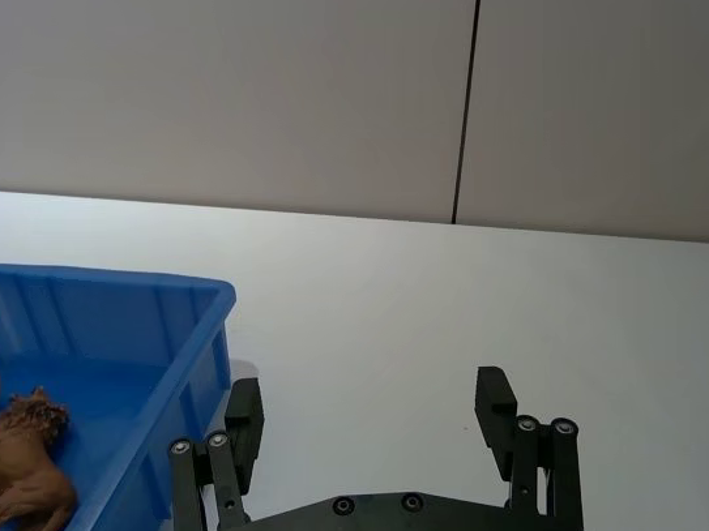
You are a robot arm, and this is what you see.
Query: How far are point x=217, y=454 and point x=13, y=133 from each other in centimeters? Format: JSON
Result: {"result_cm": 59.5}
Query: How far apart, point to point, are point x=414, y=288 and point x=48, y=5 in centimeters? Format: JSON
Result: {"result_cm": 45.6}
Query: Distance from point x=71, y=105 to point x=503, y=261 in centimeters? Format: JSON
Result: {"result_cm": 48.6}
